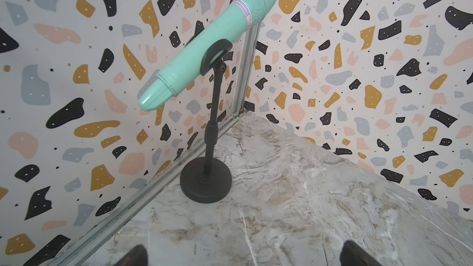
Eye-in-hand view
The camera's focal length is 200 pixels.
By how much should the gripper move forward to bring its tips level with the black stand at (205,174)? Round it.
about 29 cm
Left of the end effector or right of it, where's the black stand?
left
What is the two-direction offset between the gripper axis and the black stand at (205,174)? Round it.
left: 8 cm, then down: 16 cm
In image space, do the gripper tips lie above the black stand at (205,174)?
no
